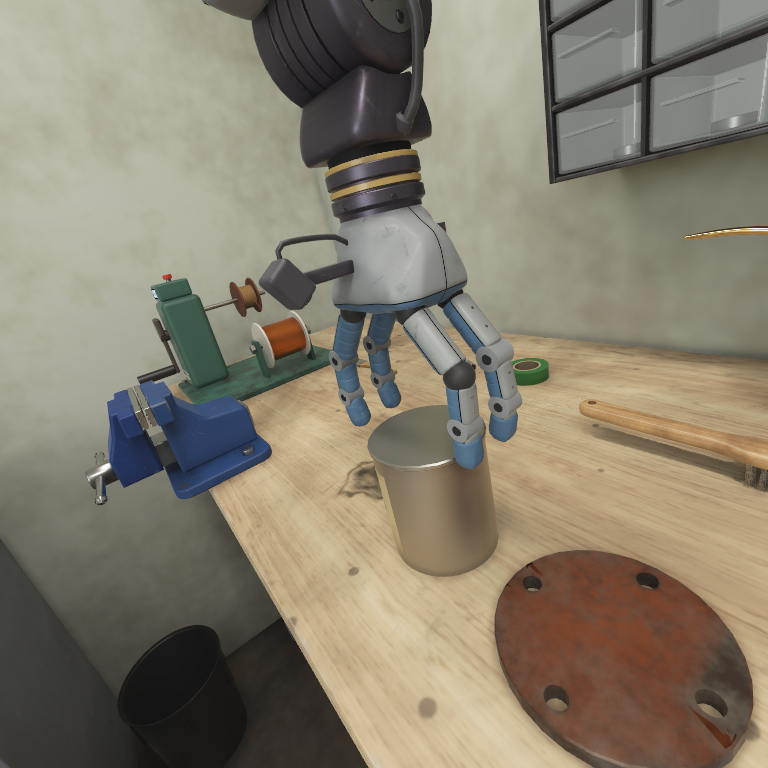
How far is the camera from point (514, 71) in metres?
0.625

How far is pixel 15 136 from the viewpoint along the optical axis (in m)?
0.814

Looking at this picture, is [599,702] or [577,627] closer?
[599,702]

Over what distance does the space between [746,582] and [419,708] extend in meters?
0.224

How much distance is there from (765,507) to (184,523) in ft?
4.063

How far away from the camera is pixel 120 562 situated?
1.071 m

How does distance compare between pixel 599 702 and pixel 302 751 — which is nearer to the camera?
pixel 599 702

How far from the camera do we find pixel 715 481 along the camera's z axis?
0.345 m

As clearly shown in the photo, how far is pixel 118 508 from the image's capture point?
1.045m

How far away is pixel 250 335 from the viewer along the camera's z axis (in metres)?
1.157

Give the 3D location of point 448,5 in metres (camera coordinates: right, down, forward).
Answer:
(0.107, -0.627, 0.669)

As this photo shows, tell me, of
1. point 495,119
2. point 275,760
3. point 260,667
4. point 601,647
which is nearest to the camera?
point 601,647

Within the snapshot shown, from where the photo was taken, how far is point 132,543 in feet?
3.542

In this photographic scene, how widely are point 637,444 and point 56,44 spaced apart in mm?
1264

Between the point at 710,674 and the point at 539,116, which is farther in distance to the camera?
the point at 539,116

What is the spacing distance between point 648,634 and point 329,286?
1.176 metres

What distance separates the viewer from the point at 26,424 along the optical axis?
2.978 feet

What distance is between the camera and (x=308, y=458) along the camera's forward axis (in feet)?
1.750

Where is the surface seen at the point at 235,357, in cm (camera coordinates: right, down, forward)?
(-42.1, -7.5, 114.4)

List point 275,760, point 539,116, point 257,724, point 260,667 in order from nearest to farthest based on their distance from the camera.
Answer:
point 539,116, point 275,760, point 257,724, point 260,667

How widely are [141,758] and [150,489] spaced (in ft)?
2.362

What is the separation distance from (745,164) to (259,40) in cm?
54.1

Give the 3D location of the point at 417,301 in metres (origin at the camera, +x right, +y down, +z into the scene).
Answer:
(0.019, -0.048, 0.234)
